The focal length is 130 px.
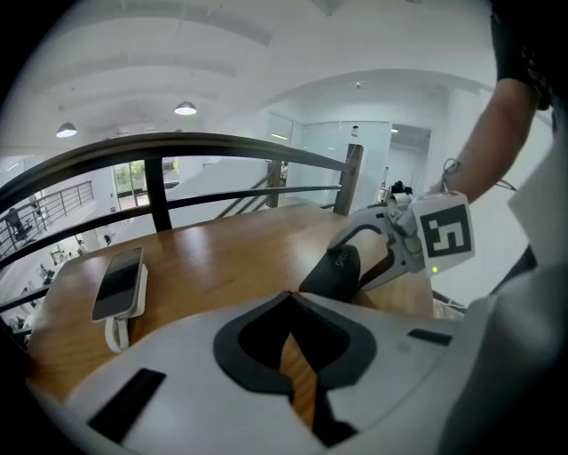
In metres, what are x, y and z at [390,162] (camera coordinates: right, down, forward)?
(3.641, -2.246, 3.647)

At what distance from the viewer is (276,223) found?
465 millimetres

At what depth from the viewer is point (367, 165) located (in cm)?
290.3

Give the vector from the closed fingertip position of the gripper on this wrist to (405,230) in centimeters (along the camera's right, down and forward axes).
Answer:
(13.7, -4.9, 2.0)

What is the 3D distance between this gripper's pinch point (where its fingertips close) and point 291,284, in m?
0.118

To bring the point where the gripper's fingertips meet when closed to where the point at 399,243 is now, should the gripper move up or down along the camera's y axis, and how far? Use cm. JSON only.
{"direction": "up", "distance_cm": 3.0}

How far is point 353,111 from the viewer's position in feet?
8.594

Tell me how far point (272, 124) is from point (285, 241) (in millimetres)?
4093

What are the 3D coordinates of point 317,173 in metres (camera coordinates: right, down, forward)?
(0.909, -1.520, 3.599)

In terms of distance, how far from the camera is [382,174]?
2721mm

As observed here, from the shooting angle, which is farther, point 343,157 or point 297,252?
point 343,157

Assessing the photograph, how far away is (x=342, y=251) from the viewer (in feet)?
0.713

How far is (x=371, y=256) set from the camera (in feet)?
1.054

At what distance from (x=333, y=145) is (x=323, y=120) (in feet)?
2.779

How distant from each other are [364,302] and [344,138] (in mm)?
4128

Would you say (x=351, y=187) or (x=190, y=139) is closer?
(x=190, y=139)

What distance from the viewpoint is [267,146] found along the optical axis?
0.576m

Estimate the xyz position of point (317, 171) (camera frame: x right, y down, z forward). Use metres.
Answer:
(0.909, -1.595, 3.583)

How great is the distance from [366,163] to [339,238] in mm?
3716

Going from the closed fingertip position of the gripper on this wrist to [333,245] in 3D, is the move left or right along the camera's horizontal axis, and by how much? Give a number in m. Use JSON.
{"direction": "right", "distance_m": 0.072}

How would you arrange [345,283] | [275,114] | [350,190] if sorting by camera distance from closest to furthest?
[345,283] < [350,190] < [275,114]

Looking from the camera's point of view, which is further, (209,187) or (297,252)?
(209,187)

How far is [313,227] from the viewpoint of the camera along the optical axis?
1.539ft

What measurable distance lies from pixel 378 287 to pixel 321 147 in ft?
14.132

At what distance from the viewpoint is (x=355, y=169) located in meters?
1.430

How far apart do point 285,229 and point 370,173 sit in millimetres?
3557

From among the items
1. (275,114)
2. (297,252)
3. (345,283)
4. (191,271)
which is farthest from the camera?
(275,114)
